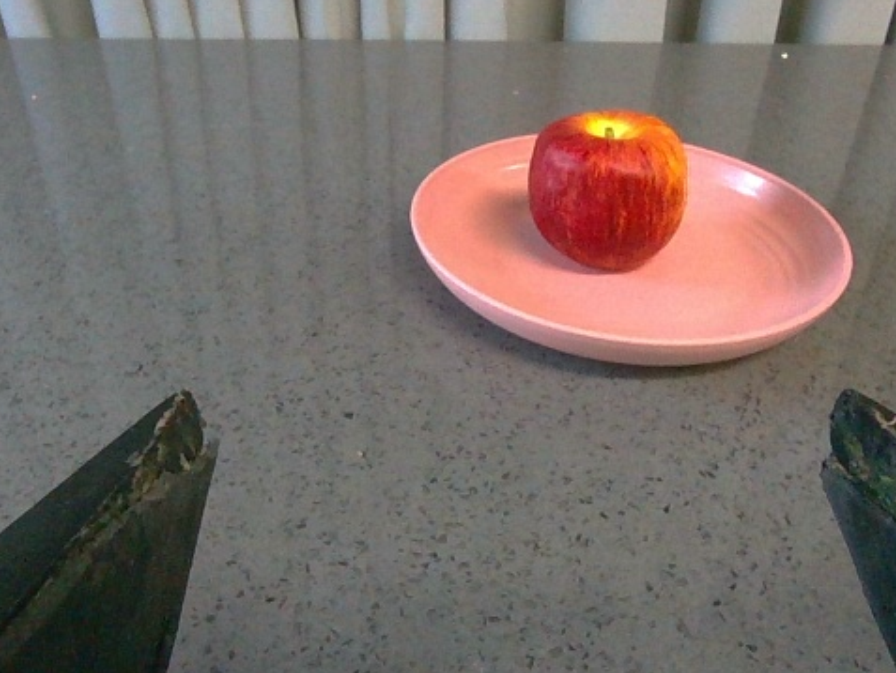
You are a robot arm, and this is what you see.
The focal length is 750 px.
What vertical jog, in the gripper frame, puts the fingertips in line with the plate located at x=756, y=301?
down: 115 mm
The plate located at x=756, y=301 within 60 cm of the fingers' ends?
yes
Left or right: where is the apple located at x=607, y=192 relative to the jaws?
right
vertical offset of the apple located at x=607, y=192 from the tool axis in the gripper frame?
down: 67 mm
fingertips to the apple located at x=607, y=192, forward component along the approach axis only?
201 mm
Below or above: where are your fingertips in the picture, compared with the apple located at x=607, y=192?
below
